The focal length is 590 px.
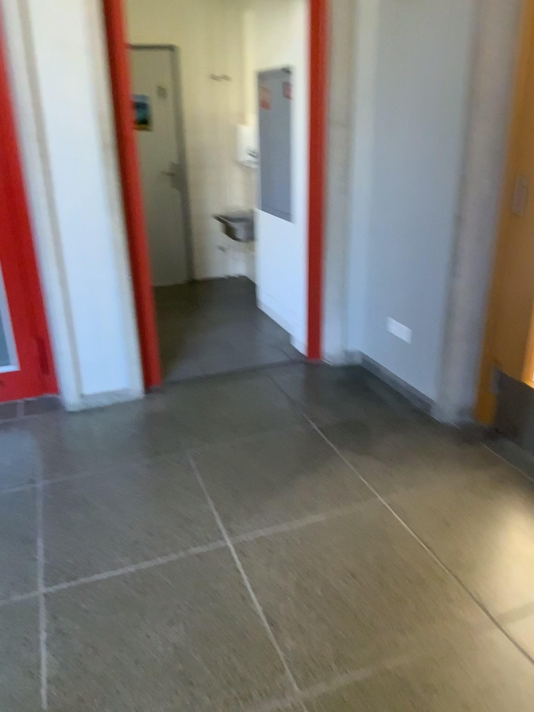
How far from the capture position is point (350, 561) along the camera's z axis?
212 cm

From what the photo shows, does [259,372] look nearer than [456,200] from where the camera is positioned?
No

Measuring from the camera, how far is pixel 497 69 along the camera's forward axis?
2.48 meters

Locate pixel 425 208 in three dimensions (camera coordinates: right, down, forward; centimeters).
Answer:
(79, -69, 293)

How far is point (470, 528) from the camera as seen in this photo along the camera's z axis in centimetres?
227

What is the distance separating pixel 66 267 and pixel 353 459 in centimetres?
175

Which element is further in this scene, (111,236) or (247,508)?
(111,236)

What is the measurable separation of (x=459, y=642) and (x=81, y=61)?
2839mm

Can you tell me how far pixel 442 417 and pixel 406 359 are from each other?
390 millimetres

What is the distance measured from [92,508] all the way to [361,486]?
1.13 metres

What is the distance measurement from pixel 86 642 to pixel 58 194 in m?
2.06

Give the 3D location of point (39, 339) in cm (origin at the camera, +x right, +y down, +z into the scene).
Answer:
(-128, -5, 335)

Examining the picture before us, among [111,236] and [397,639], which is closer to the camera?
[397,639]

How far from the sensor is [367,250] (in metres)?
3.47

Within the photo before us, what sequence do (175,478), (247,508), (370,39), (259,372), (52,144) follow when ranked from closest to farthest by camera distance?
(247,508), (175,478), (52,144), (370,39), (259,372)

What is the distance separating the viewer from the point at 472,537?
7.30ft

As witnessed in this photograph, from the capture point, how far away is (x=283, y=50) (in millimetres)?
3658

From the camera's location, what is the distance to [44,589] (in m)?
2.03

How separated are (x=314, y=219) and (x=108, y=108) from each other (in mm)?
1284

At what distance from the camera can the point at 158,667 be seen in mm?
1738

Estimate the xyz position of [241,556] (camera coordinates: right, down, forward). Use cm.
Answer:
(-9, 76, 216)

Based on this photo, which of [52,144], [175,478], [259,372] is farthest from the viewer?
[259,372]

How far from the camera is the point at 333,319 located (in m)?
3.79
